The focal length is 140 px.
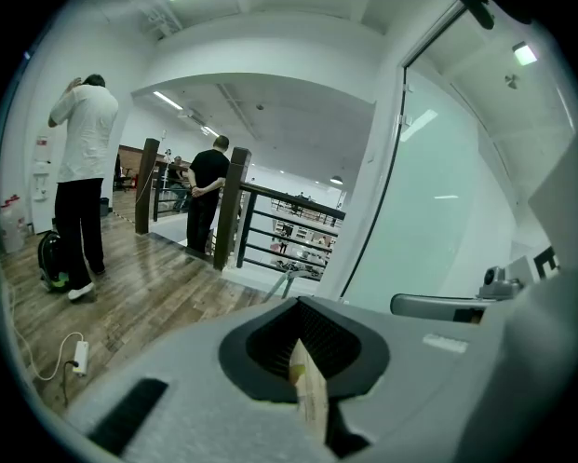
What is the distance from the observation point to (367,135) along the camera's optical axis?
11.355 ft

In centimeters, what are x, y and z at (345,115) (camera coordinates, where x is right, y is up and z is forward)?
(150.6, 314.5, 296.5)

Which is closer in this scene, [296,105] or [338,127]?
[296,105]

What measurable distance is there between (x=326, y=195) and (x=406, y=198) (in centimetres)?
579.9

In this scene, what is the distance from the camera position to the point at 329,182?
570.8 centimetres

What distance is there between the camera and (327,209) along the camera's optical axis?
1288 mm

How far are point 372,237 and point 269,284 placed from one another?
1.055 metres

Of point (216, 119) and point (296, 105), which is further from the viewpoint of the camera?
point (216, 119)

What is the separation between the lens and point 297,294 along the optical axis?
4.460 feet

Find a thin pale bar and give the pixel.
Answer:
(281,283)

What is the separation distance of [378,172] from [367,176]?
147 mm

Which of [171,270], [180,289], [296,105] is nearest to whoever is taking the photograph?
[180,289]

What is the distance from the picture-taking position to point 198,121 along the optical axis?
379.0cm

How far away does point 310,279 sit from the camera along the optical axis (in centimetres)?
157.7

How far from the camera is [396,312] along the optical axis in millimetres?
118

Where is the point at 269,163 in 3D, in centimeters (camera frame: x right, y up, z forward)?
(-85.1, 292.3, 566.6)

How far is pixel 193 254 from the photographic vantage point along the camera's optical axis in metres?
1.566

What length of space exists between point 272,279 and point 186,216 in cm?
233.8
